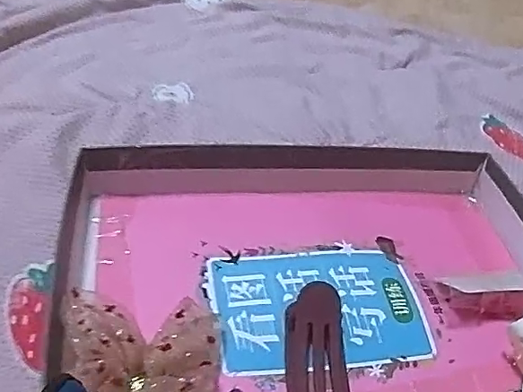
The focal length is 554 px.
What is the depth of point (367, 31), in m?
0.613
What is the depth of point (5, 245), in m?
0.298
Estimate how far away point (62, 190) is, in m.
0.340
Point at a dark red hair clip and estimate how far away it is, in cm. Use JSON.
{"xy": [321, 383], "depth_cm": 27.5}
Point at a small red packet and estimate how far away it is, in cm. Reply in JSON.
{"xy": [486, 294], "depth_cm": 32.0}
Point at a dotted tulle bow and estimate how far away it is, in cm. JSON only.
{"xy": [149, 365], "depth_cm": 23.9}
